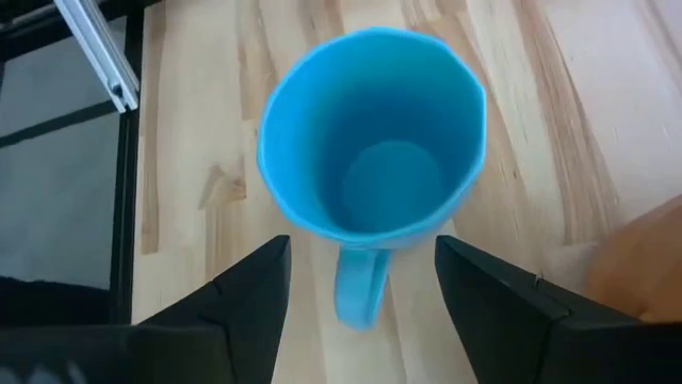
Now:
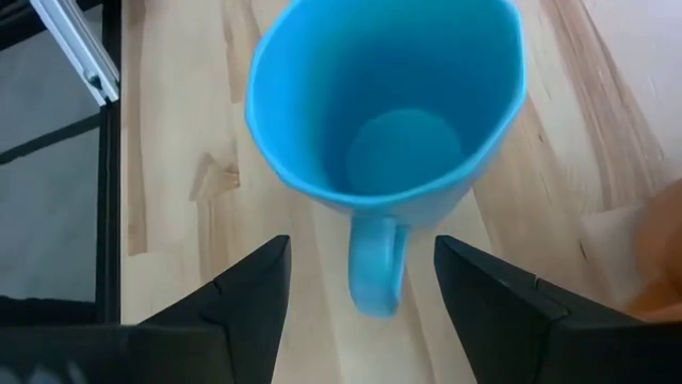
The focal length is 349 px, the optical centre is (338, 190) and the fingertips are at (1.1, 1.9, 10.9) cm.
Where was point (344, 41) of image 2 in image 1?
[347, 91]
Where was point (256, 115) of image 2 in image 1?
[266, 156]
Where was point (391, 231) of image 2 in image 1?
[372, 262]
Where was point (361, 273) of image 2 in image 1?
[345, 291]
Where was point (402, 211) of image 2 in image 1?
[384, 246]
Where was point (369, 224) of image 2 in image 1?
[354, 255]
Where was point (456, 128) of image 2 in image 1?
[438, 161]
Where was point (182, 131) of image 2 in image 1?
[195, 144]
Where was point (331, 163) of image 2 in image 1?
[328, 193]
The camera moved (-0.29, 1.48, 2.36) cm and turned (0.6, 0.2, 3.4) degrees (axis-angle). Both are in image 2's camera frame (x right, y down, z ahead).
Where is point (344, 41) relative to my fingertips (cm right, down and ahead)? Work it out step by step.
In image 1: (347, 91)
Lens distortion: small
Without the rotation = (347, 91) rotated by (-0.6, -0.2, -3.4) degrees = (340, 95)
Shift in y = 95 - 41 = 54 px
Pixels from centre = 95 - 190 = -95 px
Depth = (focal length × move down - pixels from centre × move ahead) / shift = (349 × 1.48 - (-95) × 2.36) / 54 = (516.52 - (-224.2)) / 54 = 740.72 / 54 = 13.7 cm
Right of the camera = (x - centre x) × depth / focal length = (344 - 338) × 13.7 / 349 = 0.2 cm
Down from the camera = (y - centre y) × depth / focal length = (41 - 190) × 13.7 / 349 = -5.8 cm
Offset = (right, down, depth) - fingertips = (0.2, -5.8, 13.7) - (1.1, 1.9, 10.9) = (-0.9, -7.7, 2.8) cm
Between the fingers? no
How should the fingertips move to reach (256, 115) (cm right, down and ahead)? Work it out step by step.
In image 1: (266, 156)
Lens distortion: small
Without the rotation = (266, 156) rotated by (-0.6, -0.2, -3.4) degrees = (263, 164)
Shift in y = 164 - 115 = 49 px
Pixels from centre = 164 - 190 = -26 px
Depth = (focal length × move down - pixels from centre × move ahead) / shift = (349 × 1.48 - (-26) × 2.36) / 49 = (516.52 - (-61.36)) / 49 = 577.88 / 49 = 11.8 cm
Right of the camera = (x - centre x) × depth / focal length = (256 - 338) × 11.8 / 349 = -2.8 cm
Down from the camera = (y - centre y) × depth / focal length = (115 - 190) × 11.8 / 349 = -2.5 cm
Offset = (right, down, depth) - fingertips = (-2.8, -2.5, 11.8) - (1.1, 1.9, 10.9) = (-3.9, -4.4, 0.9) cm
Between the fingers? no
